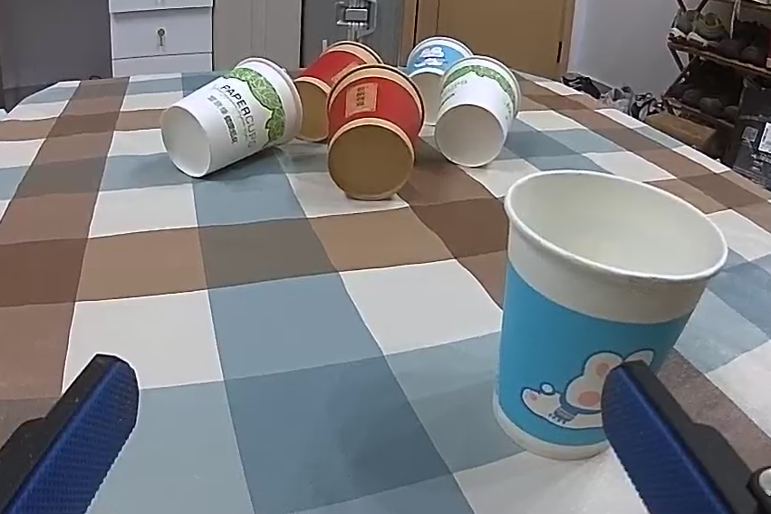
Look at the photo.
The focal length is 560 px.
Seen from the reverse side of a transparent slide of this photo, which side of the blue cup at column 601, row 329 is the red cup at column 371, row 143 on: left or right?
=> Right
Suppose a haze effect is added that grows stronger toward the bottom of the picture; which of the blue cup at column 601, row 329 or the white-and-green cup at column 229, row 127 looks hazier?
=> The blue cup
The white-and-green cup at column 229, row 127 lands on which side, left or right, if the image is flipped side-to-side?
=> Right
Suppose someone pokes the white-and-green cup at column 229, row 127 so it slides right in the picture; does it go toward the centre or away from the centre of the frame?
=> Toward the centre
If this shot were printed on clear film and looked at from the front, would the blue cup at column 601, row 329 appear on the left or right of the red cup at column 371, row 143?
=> Right
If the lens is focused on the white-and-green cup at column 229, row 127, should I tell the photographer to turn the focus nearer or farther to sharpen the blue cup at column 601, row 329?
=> Nearer
